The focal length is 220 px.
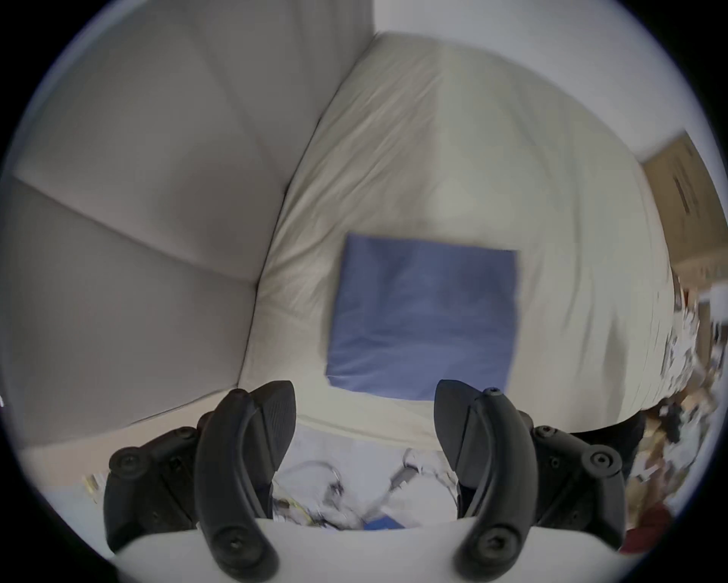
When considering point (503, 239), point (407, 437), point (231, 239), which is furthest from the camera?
point (503, 239)

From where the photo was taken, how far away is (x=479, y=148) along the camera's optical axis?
316 mm

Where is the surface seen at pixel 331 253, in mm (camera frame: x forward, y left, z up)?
(309, 48, 57)

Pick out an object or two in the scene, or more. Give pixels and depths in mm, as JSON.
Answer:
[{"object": "folded shirt", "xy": [420, 319], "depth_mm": 283}]

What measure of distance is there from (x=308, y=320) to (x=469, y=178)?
35.1 cm

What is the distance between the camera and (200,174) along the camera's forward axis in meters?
0.155

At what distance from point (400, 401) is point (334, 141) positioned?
1.485 ft

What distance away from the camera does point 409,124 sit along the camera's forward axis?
0.333 meters

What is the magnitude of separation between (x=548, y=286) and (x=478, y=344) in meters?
0.172

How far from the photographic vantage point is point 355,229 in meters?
0.312

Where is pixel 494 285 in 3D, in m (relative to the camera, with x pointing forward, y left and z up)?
(0.279, -0.191, 0.010)

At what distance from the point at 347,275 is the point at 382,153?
0.749ft

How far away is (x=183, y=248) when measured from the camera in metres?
0.164

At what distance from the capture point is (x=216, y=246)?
0.211 metres

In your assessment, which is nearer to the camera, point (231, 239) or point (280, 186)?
point (231, 239)

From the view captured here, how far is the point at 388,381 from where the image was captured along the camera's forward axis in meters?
0.269

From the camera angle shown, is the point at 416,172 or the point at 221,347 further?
the point at 416,172

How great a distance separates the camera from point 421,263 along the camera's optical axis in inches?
11.68
